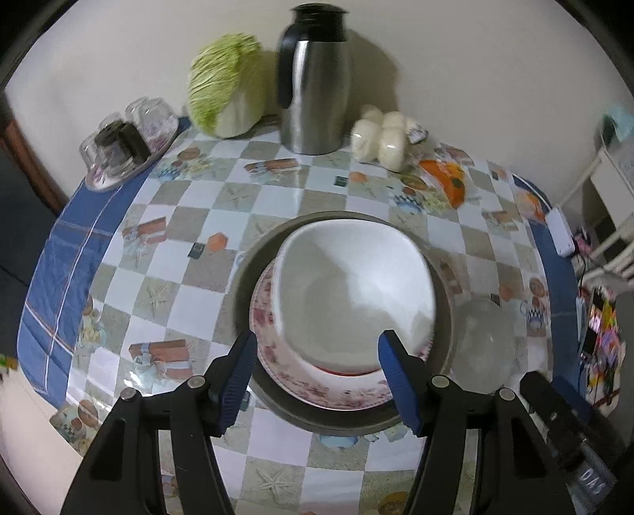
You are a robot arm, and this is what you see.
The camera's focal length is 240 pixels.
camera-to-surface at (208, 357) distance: 24.9 cm
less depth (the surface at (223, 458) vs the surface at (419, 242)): the surface at (223, 458)
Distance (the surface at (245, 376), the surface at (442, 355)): 19.7 cm
